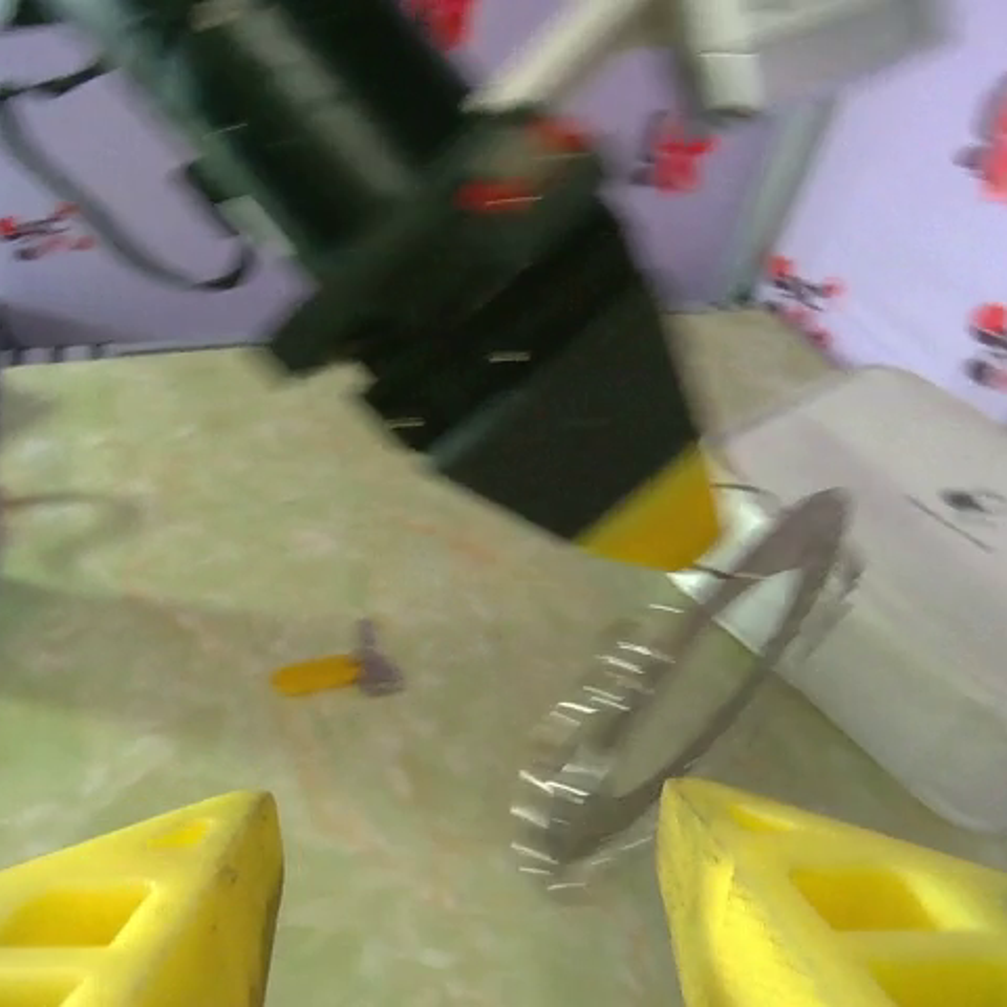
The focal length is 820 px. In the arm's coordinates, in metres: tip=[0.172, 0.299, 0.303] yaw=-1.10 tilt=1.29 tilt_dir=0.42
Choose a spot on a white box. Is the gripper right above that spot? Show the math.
White box: pixel (968, 672)
Where the gripper would land: below the picture
Offset right in the picture ≈ 0.280 m
Offset up in the picture ≈ 0.194 m
Picture right, in the arm's axes = (cos(yaw), sin(yaw)) = (cos(-1.10), sin(-1.10)) = (0.454, -0.891)
Picture up, in the arm's axes = (-sin(yaw), cos(yaw)) = (0.891, 0.454)
Move = offset right × picture right + offset up × picture up = 0.280 × (0.454, -0.891) + 0.194 × (0.891, 0.454) = (0.300, -0.161) m
New position = tip + move = (0.172, 0.299) + (0.300, -0.161) = (0.472, 0.138) m
Distance to move = √(0.300² + (-0.161)²) = 0.340 m
Lined up (within 0.02 m)? 0.340 ≥ 0.02, so no
